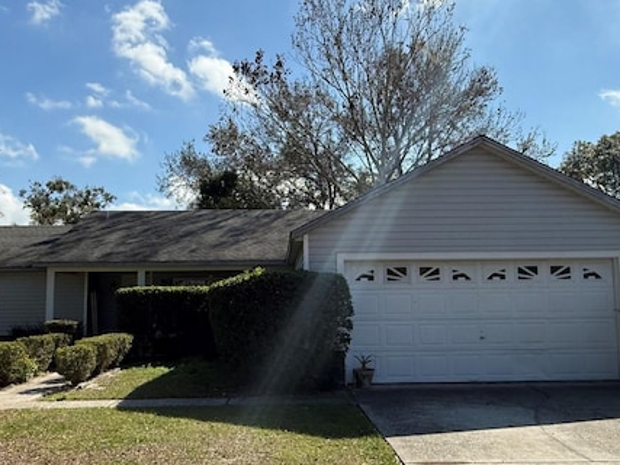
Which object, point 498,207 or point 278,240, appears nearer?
point 498,207

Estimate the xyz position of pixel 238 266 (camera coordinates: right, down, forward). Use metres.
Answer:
(-2.04, 0.97, 16.34)

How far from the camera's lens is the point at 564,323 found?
1081cm

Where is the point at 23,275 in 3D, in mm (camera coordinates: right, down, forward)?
(-8981, 1344, 17766)

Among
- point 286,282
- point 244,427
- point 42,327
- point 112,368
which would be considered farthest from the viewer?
point 42,327

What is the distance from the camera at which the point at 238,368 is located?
391 inches

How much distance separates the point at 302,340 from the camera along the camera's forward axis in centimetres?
944

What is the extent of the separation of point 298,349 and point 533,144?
61.3 ft

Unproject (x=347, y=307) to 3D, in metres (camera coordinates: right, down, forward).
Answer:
(0.63, 1.26, 9.66)

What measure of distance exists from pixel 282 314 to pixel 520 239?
4678 mm

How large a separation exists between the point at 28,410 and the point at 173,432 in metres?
2.81

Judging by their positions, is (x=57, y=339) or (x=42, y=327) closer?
(x=57, y=339)

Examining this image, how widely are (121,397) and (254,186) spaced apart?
19955 mm

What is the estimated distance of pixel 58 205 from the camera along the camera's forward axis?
4040 cm

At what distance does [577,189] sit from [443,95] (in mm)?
14024

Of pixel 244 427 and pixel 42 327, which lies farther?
pixel 42 327

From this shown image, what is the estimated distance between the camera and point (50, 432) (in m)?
6.80

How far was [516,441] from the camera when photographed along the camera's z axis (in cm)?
671

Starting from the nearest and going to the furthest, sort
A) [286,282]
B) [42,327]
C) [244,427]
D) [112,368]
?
[244,427] < [286,282] < [112,368] < [42,327]

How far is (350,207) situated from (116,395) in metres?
5.15

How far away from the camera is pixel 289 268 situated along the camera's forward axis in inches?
626

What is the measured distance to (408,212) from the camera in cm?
1069

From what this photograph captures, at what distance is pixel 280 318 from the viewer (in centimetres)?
960
